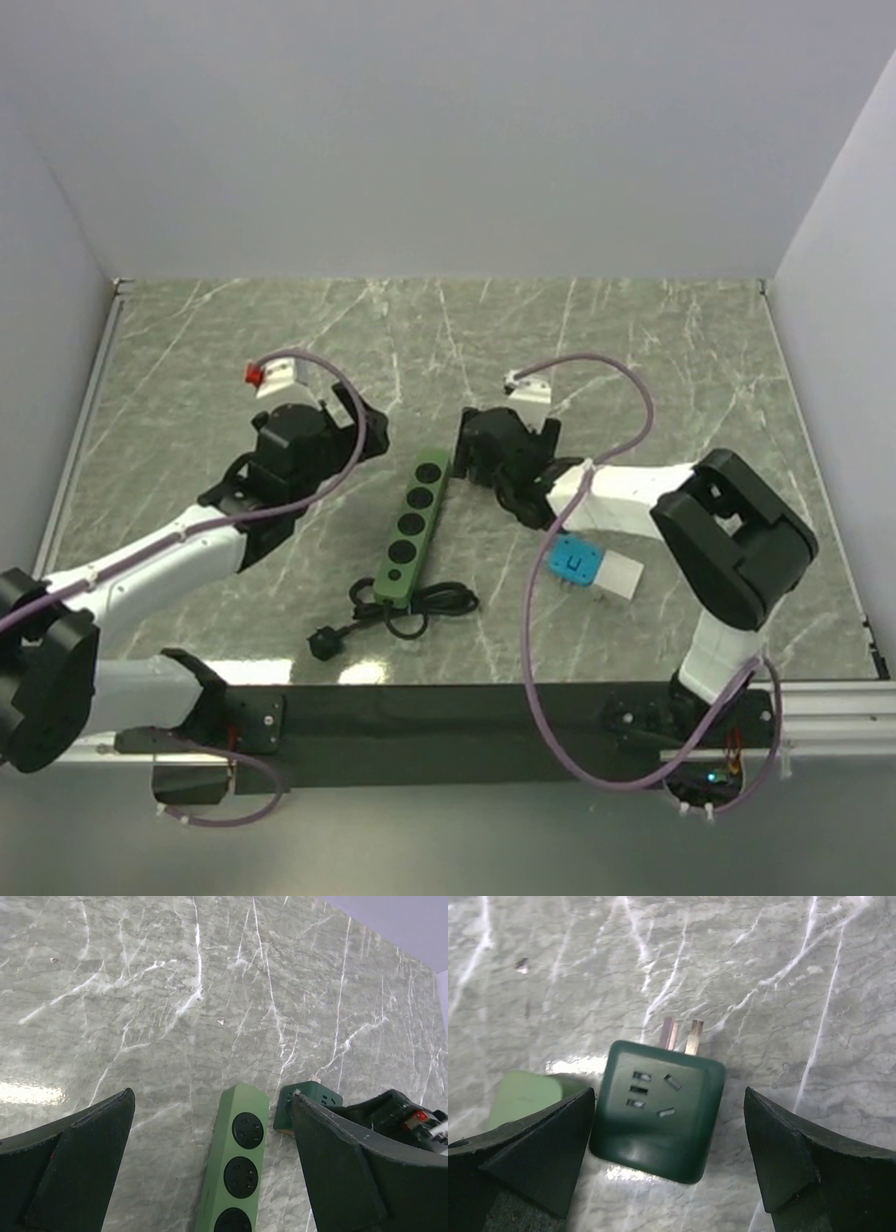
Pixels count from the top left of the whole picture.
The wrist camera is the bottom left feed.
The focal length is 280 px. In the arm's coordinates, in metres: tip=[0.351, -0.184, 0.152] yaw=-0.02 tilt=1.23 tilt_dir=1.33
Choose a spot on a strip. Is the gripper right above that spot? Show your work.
Strip: at (234, 1176)
Going straight down, the gripper lands at: (143, 1119)
Gap right in the image ≈ 0.076 m
Gap up in the image ≈ -0.050 m
Image right, in the arm's axes = (cos(yaw), sin(yaw)) = (cos(-0.02), sin(-0.02)) = (1.000, -0.020)
Image up, in the arm's axes = (-sin(yaw), cos(yaw)) = (0.020, 1.000)
Move = gap right · image right + gap up · image up = 0.076 · (1.000, -0.020) + (-0.050) · (0.020, 1.000) = (0.075, -0.052) m
Goal = tip + move = (0.351, -0.184) + (0.075, -0.052) = (0.426, -0.236) m
Distance to move = √(0.075² + (-0.052)²) = 0.091 m
Lined up (within 0.02 m)? 0.091 ≥ 0.02, so no
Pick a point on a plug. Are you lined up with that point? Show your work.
Plug: at (319, 1091)
Going straight down, the gripper lands at: (143, 1119)
Gap right in the image ≈ 0.176 m
Gap up in the image ≈ 0.036 m
Image right, in the arm's axes = (cos(yaw), sin(yaw)) = (cos(-0.02), sin(-0.02)) = (1.000, -0.020)
Image up, in the arm's axes = (-sin(yaw), cos(yaw)) = (0.020, 1.000)
Move = gap right · image right + gap up · image up = 0.176 · (1.000, -0.020) + 0.036 · (0.020, 1.000) = (0.177, 0.032) m
Goal = tip + move = (0.351, -0.184) + (0.177, 0.032) = (0.528, -0.152) m
Distance to move = √(0.177² + 0.032²) = 0.180 m
Lined up (within 0.02 m)? 0.180 ≥ 0.02, so no
